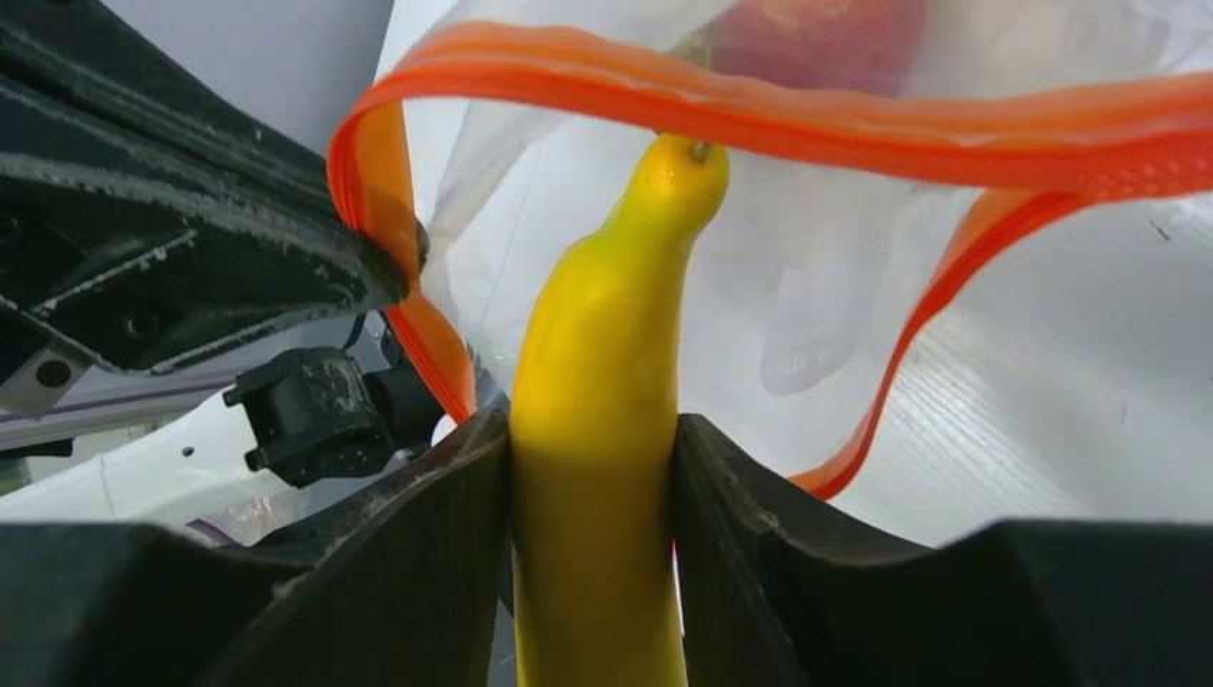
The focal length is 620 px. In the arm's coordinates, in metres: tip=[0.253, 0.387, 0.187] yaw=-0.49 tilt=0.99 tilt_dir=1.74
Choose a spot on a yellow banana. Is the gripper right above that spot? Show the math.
Yellow banana: pixel (607, 415)
Where the gripper would land: (863, 341)
Gap right in the image: about 0.027 m (measured parallel to the ground, though from here the point appears left of the landing spot)
Gap up in the image: about 0.010 m (measured parallel to the ground, though from here the point appears below the landing spot)
Image right, in the arm's axes = (cos(yaw), sin(yaw)) = (cos(-0.49), sin(-0.49)) = (0.882, -0.471)
Image up, in the arm's axes = (-sin(yaw), cos(yaw)) = (0.471, 0.882)
Move = gap right * image right + gap up * image up = 0.027 * (0.882, -0.471) + 0.010 * (0.471, 0.882) = (0.029, -0.004) m
Target = tip + move = (0.253, 0.387) + (0.029, -0.004) = (0.282, 0.383) m
Length of the move = sqrt(0.029^2 + (-0.004)^2) = 0.029 m
Lined up (within 0.02 m)? 0.029 >= 0.02, so no
